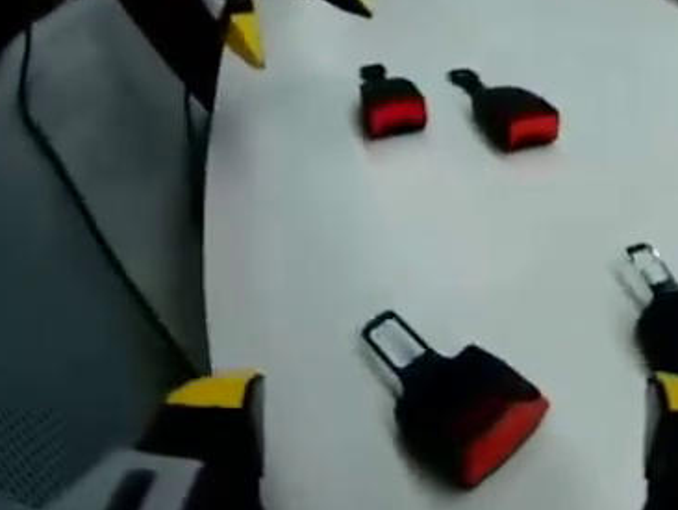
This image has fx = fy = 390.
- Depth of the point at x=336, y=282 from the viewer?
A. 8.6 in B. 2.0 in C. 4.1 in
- A. 8.6 in
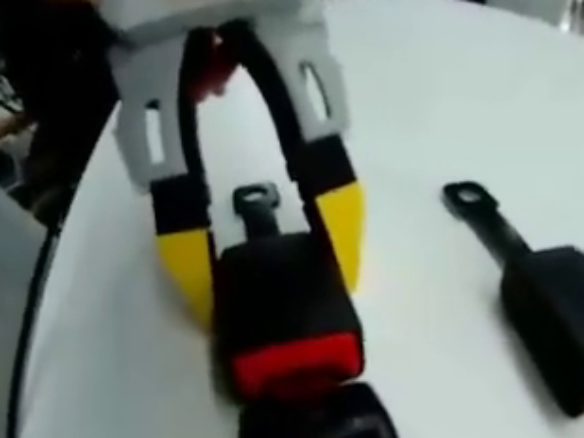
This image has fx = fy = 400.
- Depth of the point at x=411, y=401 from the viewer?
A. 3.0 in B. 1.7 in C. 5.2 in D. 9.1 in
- C. 5.2 in
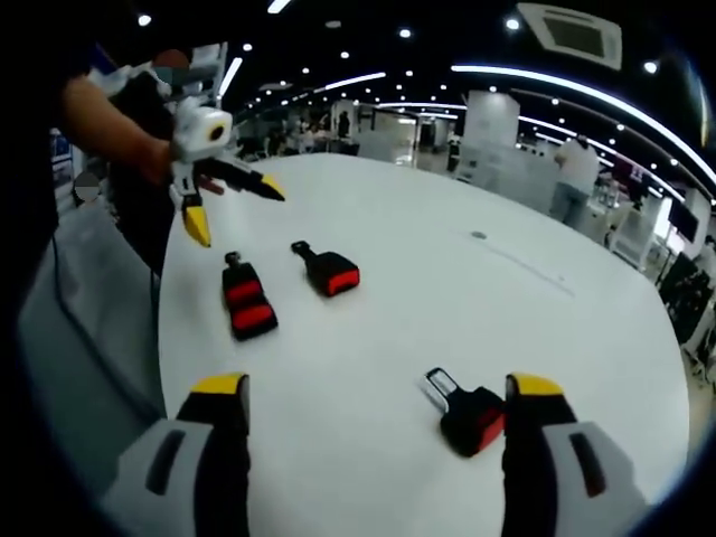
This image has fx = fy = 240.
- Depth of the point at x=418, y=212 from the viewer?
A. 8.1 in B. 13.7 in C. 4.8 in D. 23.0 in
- D. 23.0 in
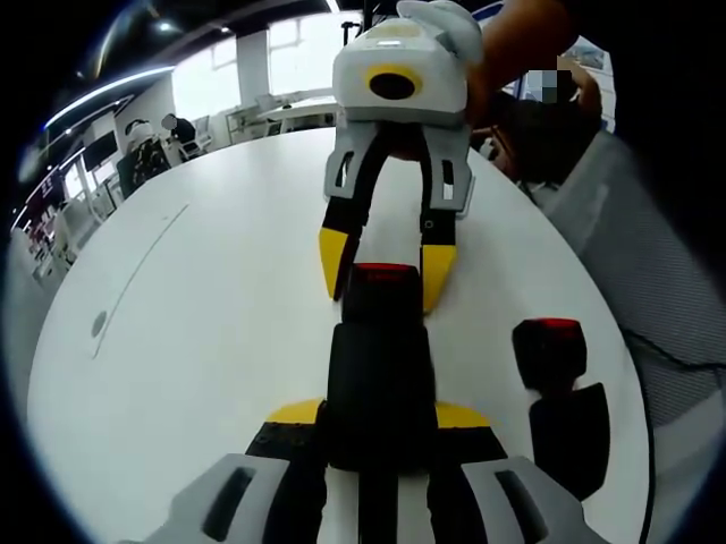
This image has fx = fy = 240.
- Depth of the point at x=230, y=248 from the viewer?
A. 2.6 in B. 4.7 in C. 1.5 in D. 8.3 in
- D. 8.3 in
